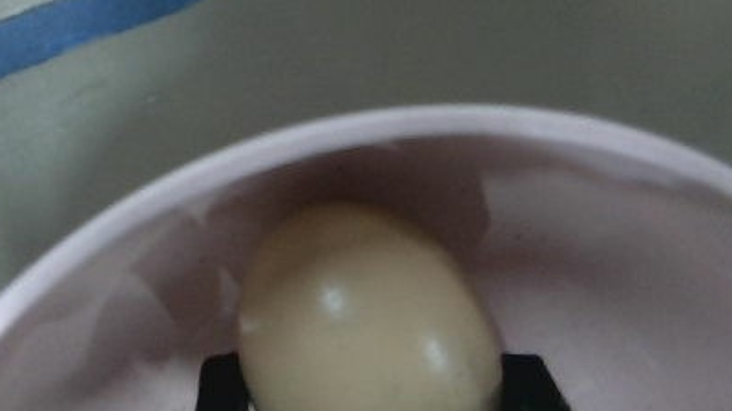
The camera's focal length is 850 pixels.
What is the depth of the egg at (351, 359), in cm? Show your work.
True span: about 4.4 cm
Edge pixels: (240, 359), (499, 359)
Apparent span = 499 - 240 = 259 px
Distance = focal length * true span / apparent span = 850 * 4.4 / 259 = 14.4 cm
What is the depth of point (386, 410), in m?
0.135
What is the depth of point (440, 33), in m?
0.167
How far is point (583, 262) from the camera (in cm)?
17.0
